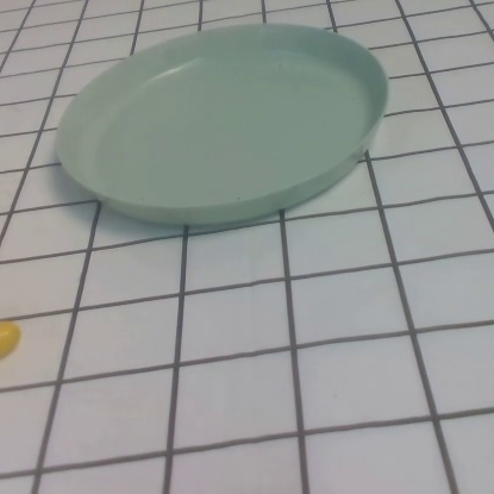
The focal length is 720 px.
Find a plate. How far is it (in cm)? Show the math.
Pixel: (226, 124)
Endpoints: (57, 151), (386, 100)
Apparent span = √((386 - 57)² + (151 - 100)²) = 333 px
Physical span ≈ 18.6 cm
Distance from the camera = focal length · physical span / apparent span = 720 · 18.6 / 333 = 40.2 cm
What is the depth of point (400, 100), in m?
0.433
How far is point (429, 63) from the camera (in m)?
0.460
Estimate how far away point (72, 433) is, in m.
0.288
